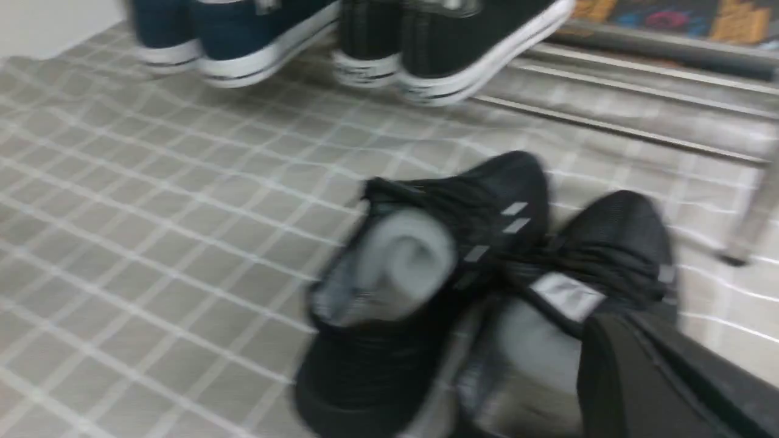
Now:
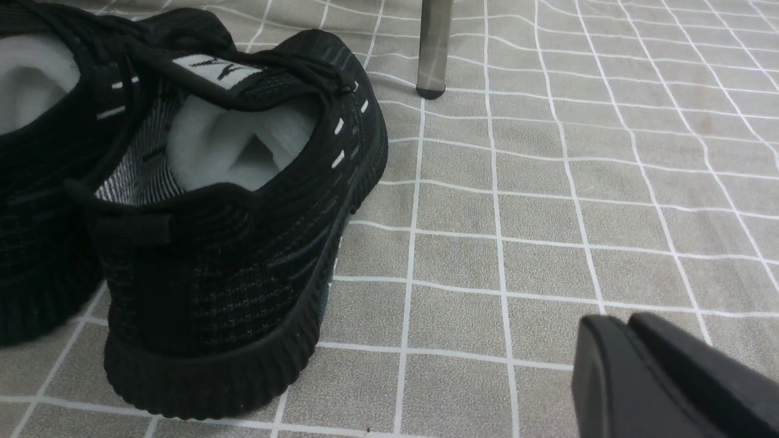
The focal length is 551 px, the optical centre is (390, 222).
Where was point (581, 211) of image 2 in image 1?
out of view
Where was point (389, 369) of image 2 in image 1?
out of view
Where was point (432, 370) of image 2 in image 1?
out of view
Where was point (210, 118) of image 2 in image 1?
[545, 319]
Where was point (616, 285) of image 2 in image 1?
out of view
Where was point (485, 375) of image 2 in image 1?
out of view
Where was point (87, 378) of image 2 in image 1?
out of view
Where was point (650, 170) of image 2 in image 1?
out of view
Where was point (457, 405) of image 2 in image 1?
out of view
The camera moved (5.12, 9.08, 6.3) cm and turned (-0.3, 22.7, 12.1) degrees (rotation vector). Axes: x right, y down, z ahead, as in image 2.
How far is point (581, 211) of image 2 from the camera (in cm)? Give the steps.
Match in image 1: out of view, so can't triangulate
Estimated depth: about 33.0 cm
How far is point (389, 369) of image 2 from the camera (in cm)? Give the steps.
Match in image 1: out of view, so can't triangulate
Estimated depth: about 24.7 cm
